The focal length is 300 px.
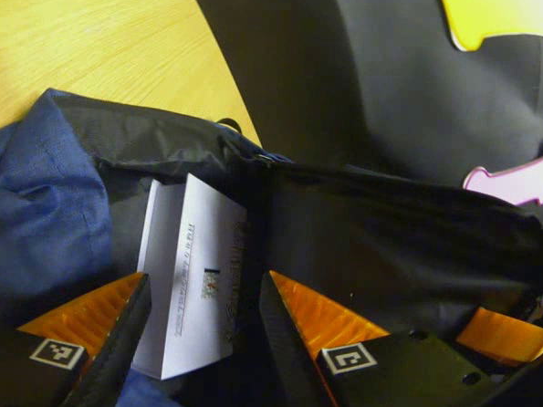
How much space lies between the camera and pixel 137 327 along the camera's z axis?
11.4cm

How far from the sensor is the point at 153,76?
0.756ft

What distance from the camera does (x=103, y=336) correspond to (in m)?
0.08

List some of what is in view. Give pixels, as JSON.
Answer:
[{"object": "schoolbag", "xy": [26, 220]}, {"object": "white book", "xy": [193, 275]}]

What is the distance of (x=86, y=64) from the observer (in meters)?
0.16

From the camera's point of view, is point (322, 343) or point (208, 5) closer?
point (322, 343)

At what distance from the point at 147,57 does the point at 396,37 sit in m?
0.28

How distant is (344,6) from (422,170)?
298 mm

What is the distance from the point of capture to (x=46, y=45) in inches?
4.87

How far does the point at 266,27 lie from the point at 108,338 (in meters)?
0.37

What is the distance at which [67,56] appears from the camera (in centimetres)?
14.2

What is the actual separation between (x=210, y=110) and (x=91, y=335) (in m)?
0.30

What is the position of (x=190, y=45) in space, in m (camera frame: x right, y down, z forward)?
(-0.087, -0.203, 0.276)

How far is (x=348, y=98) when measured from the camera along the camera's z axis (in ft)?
1.14

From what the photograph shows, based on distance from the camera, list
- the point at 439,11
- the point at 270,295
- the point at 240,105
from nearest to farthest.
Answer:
the point at 270,295 < the point at 439,11 < the point at 240,105

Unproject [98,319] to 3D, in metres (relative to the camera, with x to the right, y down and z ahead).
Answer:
(-0.064, 0.056, 0.093)

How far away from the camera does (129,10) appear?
0.19 metres

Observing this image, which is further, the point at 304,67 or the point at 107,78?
the point at 304,67
